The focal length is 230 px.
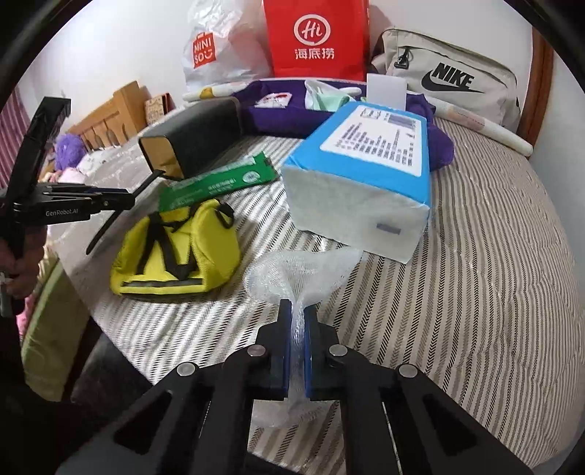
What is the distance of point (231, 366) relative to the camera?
6.5cm

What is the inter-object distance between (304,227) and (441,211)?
5.12 inches

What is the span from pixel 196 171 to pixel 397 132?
0.704ft

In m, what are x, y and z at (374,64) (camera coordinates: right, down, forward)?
(0.174, -0.412, 0.355)

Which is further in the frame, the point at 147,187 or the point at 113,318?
the point at 147,187

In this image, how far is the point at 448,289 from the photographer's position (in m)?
0.131

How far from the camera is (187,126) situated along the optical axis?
0.197 m

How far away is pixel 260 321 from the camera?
13.2 cm

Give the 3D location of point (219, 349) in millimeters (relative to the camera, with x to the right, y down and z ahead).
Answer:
(-47, 62, 122)

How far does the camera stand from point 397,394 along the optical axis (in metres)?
0.055

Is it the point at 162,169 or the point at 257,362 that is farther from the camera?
the point at 162,169

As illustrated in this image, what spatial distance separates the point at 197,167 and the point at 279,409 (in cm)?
24.7

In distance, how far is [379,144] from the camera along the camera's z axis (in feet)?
0.430

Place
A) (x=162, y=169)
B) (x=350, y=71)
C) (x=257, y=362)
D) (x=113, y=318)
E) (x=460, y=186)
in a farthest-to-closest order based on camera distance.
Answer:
(x=350, y=71) → (x=162, y=169) → (x=460, y=186) → (x=113, y=318) → (x=257, y=362)

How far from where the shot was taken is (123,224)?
0.200 metres

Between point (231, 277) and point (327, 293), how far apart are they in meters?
0.067

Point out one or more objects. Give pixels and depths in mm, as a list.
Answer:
- bubble-wrap sheet [304,274]: 130 mm
- blue-and-white tissue pack [366,175]: 112 mm

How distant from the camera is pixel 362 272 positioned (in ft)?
0.476
